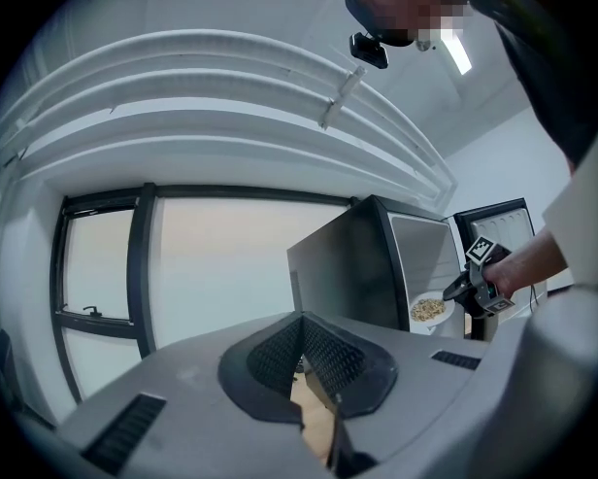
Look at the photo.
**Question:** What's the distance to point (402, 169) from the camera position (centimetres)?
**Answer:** Its depth is about 130.5 centimetres.

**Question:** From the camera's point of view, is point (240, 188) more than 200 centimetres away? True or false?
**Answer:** False.

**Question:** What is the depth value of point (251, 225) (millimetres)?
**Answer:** About 947 millimetres.

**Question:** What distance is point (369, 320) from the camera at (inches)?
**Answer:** Roughly 7.0 inches from the viewpoint.

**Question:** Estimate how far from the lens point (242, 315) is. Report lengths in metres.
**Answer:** 0.765 metres or so.

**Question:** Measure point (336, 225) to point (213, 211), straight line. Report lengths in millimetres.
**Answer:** 900 millimetres or so.

